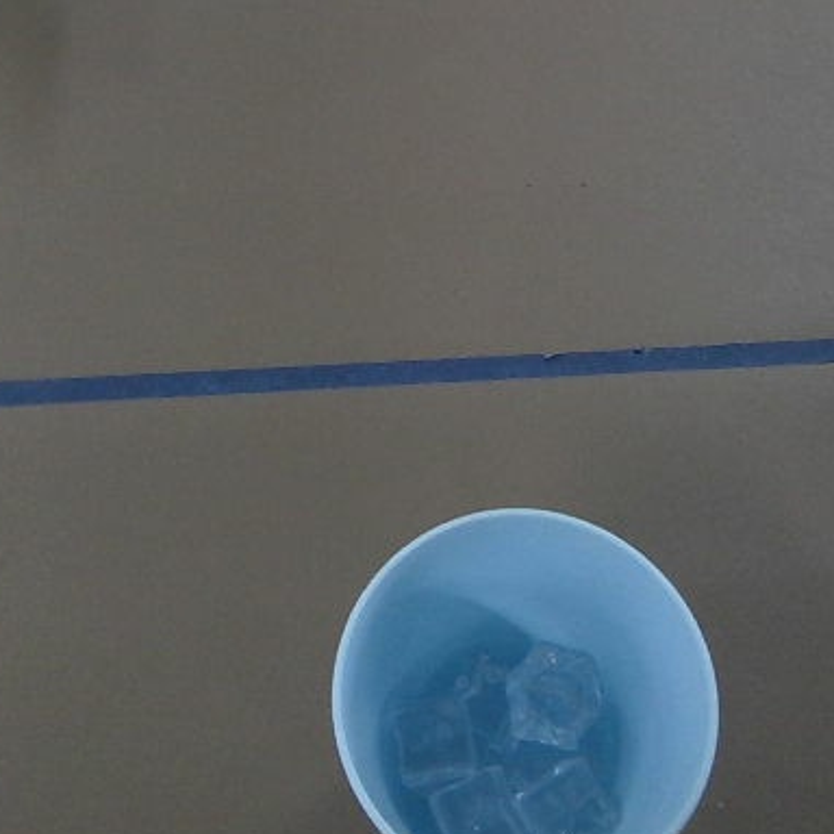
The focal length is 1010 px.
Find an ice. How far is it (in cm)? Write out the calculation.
Pixel: (552, 689)
Edges: (542, 742), (564, 649)
Apparent size = √((564 − 542)² + (742 − 649)²) = 96 px
Actual size ≈ 2.4 cm
Depth = focal length × actual size / apparent size = 1010 × 2.4 / 96 = 25.2 cm
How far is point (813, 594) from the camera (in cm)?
30.2
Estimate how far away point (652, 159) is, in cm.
39.7
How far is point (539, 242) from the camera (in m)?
0.372
